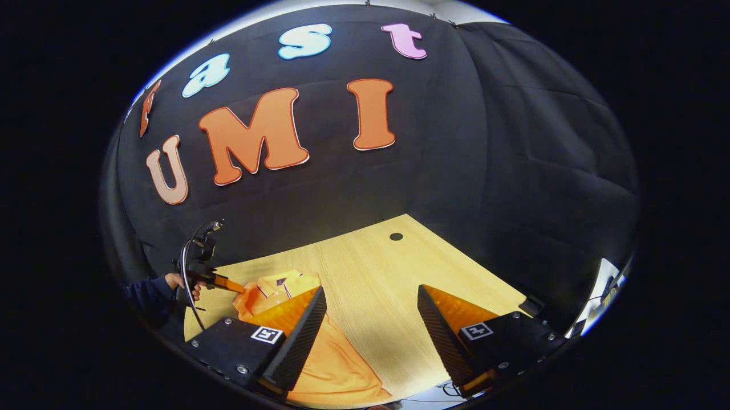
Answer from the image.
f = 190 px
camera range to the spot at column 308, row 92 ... 17.9 in.
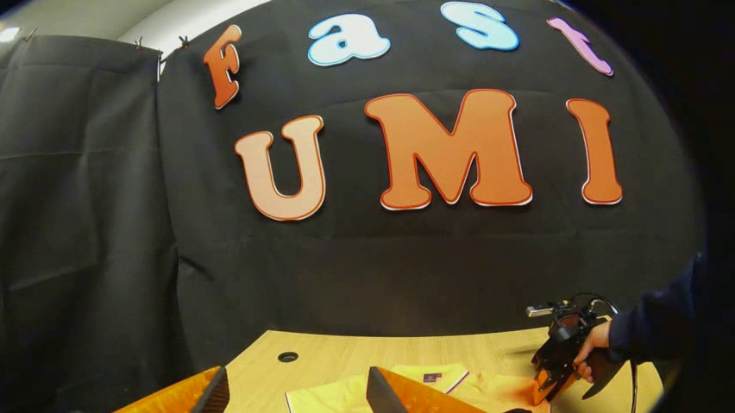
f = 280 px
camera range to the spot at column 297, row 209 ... 30.6 in.
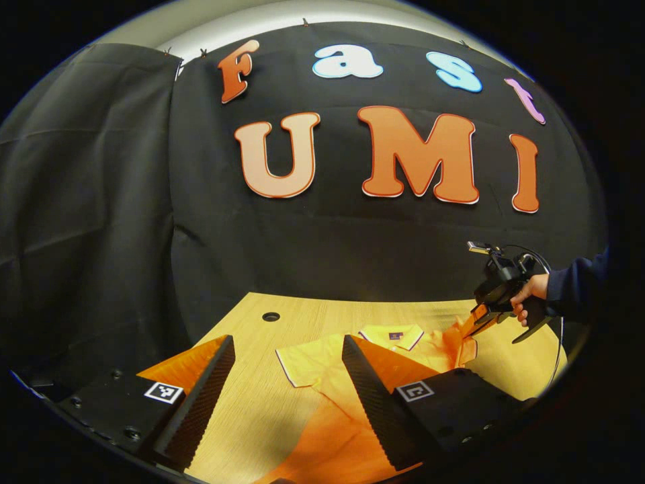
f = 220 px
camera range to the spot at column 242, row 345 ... 18.1 in.
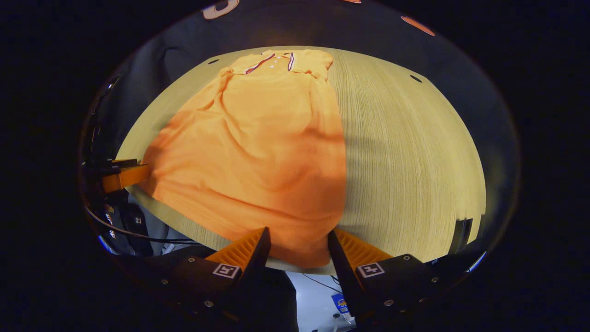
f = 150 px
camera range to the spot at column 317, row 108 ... 6.6 in.
